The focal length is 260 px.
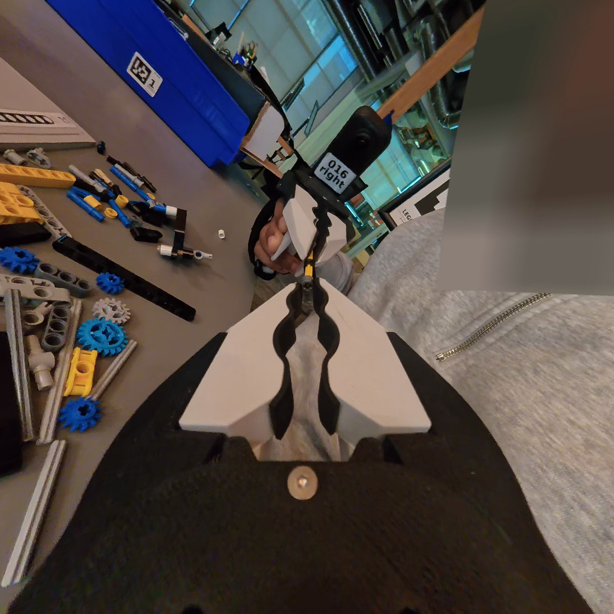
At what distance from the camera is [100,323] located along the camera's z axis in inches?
5.32

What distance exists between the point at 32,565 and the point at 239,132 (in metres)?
0.477

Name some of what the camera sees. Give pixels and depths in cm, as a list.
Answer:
- black square marker [144, 73]: 36.6 cm
- blue plastic bin [199, 99]: 38.0 cm

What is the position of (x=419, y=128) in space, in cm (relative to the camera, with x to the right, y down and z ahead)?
(194.4, -308.3, 445.5)

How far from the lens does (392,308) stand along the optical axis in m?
0.299

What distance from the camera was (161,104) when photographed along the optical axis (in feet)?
1.267

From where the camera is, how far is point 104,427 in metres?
0.116

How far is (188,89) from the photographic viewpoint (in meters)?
0.374

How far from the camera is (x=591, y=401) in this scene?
5.70 inches

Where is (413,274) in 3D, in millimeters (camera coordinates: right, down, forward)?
(130, -40, 315)

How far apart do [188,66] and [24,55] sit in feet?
0.624

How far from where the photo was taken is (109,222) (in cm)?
19.1

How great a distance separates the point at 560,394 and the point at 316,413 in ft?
0.496

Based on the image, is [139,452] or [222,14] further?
[222,14]

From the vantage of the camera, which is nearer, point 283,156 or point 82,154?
point 82,154

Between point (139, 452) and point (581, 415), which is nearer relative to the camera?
point (139, 452)

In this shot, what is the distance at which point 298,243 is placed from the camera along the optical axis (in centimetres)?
18.6

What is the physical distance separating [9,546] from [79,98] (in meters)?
0.361
